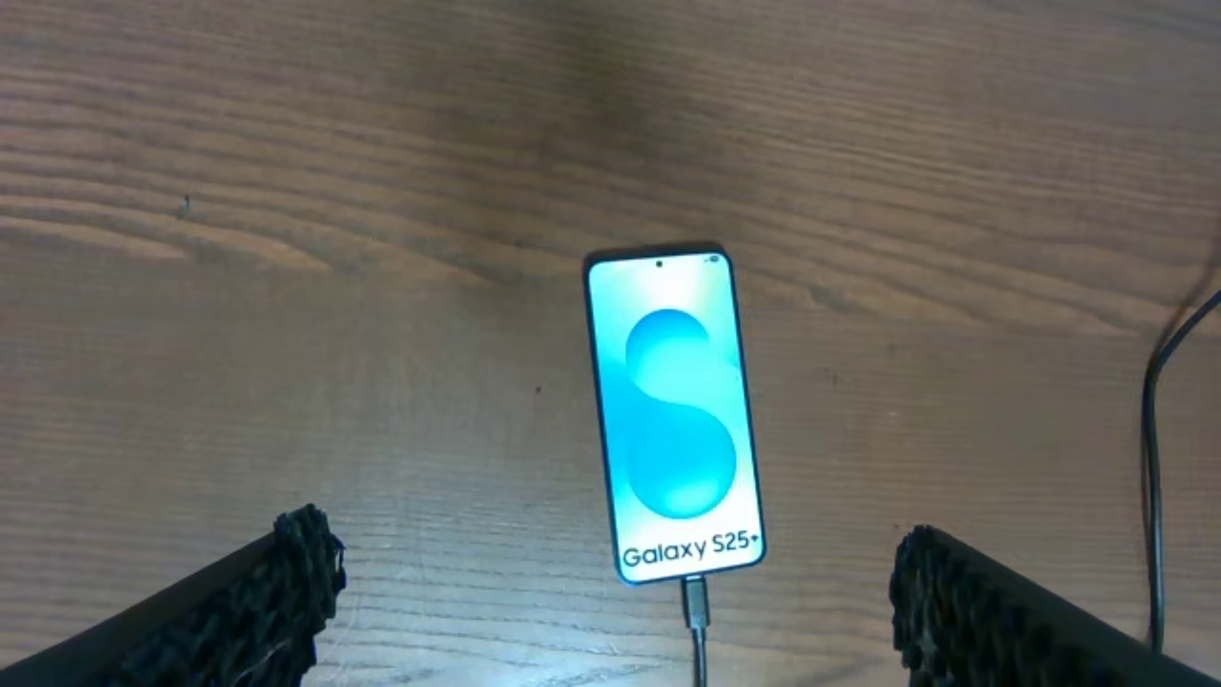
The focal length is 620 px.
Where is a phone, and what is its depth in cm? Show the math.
Position in the image: (659, 287)
Edge pixels: (654, 247), (693, 573)
Size in the image = sqrt((693 - 654)^2 + (573 - 247)^2) = 328 px
Real size ≈ 16.1 cm
Distance from the camera = focal length * real size / size in the image = 620 * 16.1 / 328 = 30.4 cm
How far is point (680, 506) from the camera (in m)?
0.30
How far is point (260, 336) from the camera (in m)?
0.28
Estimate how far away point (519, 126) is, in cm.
31.0
